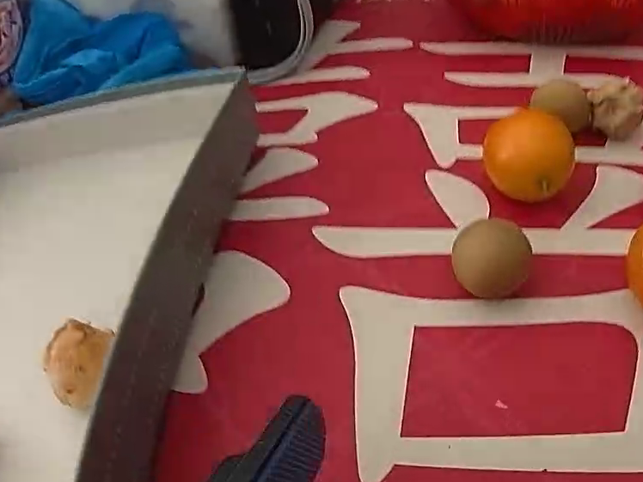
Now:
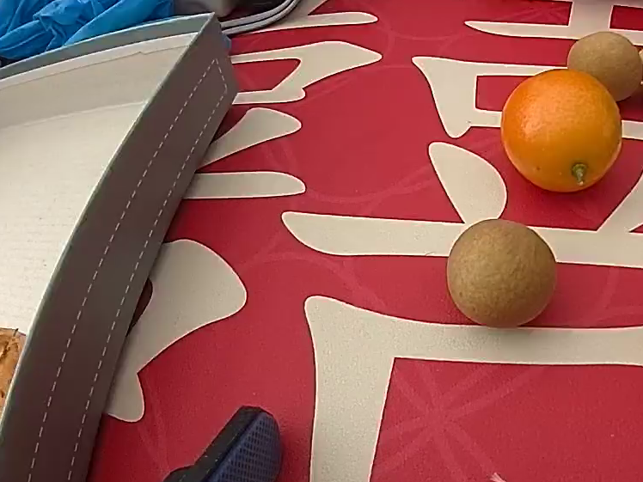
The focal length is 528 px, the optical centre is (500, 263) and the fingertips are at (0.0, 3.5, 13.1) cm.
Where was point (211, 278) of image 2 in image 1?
[257, 280]
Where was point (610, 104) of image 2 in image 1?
[566, 134]
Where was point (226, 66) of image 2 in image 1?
[253, 113]
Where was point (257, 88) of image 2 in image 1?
[274, 132]
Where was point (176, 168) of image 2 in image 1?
[223, 196]
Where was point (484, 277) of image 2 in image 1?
[479, 262]
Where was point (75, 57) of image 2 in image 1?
[107, 102]
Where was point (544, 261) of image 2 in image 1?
[523, 250]
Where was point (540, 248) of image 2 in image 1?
[520, 240]
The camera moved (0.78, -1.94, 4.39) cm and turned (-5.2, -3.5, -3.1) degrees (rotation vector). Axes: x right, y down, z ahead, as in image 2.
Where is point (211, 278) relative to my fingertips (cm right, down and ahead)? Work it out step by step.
In image 1: (257, 280)
Lens distortion: too large to triangulate
Estimated depth ~ 13.9 cm
Right of the camera ~ -8.5 cm
Down from the camera ~ 0.4 cm
From the fingertips = (right, down, depth) - fingertips = (-8.5, 0.4, 13.9) - (0.0, 3.5, 13.1) = (-8.5, -3.1, 0.8) cm
Between the fingers? no
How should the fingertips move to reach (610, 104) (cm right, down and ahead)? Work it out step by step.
In image 1: (566, 134)
Lens distortion: too large to triangulate
Estimated depth ~ 13.9 cm
Right of the camera ~ 3.0 cm
Down from the camera ~ -4.4 cm
From the fingertips = (right, down, depth) - fingertips = (3.0, -4.4, 13.9) - (0.0, 3.5, 13.1) = (3.0, -7.9, 0.8) cm
Between the fingers? no
